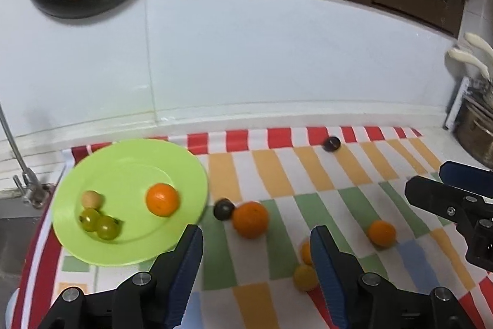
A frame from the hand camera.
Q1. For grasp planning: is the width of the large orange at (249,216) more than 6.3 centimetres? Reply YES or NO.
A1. NO.

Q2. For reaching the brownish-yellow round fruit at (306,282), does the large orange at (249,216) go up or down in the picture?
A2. Down.

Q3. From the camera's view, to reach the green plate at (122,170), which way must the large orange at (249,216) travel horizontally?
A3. Left.

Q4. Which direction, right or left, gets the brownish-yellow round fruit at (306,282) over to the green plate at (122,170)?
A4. Left.

